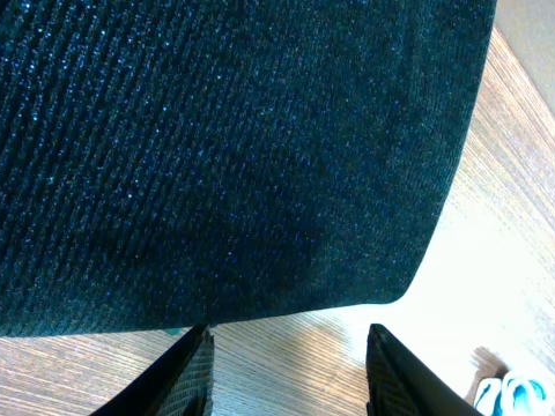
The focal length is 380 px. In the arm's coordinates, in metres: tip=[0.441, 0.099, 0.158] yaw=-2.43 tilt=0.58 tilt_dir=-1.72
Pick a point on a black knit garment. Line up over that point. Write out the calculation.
Black knit garment: at (191, 151)
Where the gripper would land: (240, 296)
Gap right in the image ≈ -0.019 m
Gap up in the image ≈ 0.048 m
Image right, in the arm's axes = (cos(yaw), sin(yaw)) = (cos(-2.43), sin(-2.43)) = (-0.757, -0.653)
Image up, in the arm's axes = (-sin(yaw), cos(yaw)) = (0.653, -0.757)
Move = gap right × image right + gap up × image up = -0.019 × (-0.757, -0.653) + 0.048 × (0.653, -0.757) = (0.046, -0.024) m
New position = tip + move = (0.441, 0.099) + (0.046, -0.024) = (0.487, 0.075) m
Distance to move = √(0.046² + (-0.024)²) = 0.052 m
Lined up already (within 0.02 m)? 0.052 ≥ 0.02, so no
